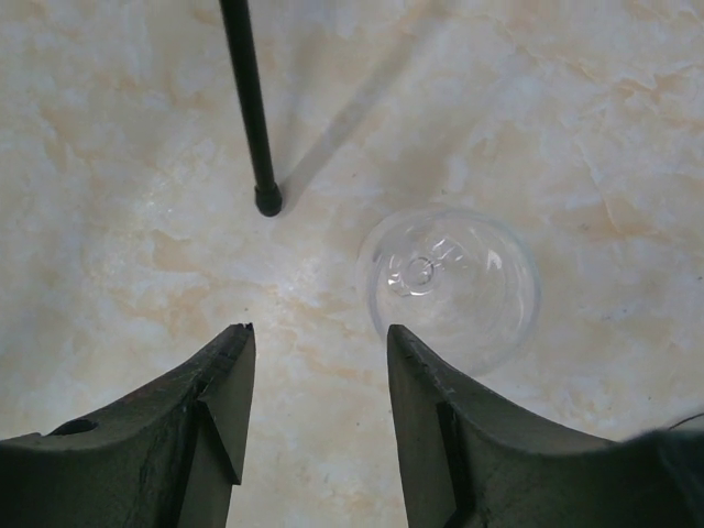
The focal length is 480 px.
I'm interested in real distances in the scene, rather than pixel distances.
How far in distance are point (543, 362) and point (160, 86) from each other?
339 millimetres

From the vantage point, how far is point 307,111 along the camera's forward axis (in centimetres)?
33.4

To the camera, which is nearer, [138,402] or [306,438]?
[138,402]

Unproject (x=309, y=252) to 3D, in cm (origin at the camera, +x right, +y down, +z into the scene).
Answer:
(-3.1, -0.8, 34.1)

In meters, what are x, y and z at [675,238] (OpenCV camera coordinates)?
(0.224, -0.018, 0.337)

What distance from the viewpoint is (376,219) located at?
1.112ft

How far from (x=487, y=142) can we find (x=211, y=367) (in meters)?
0.284

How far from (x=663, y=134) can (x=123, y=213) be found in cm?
38.4

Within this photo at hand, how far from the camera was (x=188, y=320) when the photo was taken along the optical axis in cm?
34.6

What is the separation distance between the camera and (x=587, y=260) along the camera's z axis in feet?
1.114

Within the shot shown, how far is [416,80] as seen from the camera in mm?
331

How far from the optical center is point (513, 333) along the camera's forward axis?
1.129 feet

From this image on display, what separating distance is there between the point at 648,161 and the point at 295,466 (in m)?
0.333

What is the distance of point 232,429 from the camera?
0.113 m

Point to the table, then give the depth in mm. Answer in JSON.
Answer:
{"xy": [30, 165], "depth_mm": 339}

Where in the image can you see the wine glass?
[447, 281]

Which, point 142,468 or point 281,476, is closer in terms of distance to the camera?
point 142,468

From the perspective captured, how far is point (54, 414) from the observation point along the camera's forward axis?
0.353m
